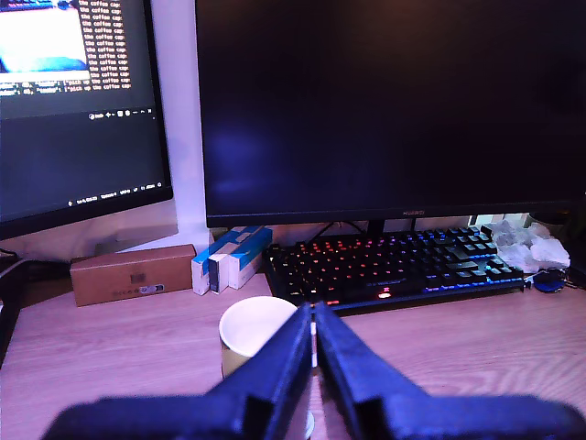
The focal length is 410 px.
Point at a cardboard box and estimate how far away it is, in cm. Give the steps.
Position in the image: (113, 277)
Opposite edges: (131, 252), (138, 296)
Apparent size = sqrt((138 - 131)^2 + (296 - 252)^2) = 45 px
Real size: about 5.8 cm
Distance from the camera = focal length * real size / apparent size = 410 * 5.8 / 45 = 52.8 cm
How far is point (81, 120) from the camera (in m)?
0.436
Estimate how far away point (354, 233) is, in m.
0.686
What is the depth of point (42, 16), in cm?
38.1
